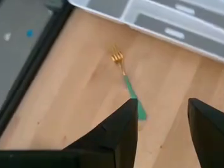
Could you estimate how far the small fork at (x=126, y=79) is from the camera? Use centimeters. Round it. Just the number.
41
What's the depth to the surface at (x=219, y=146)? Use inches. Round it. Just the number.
3
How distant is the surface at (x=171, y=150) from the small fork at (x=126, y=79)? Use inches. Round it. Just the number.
6
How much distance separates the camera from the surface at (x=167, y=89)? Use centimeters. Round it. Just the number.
39
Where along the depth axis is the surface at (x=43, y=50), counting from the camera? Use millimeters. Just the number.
457
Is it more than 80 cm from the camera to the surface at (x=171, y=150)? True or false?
False
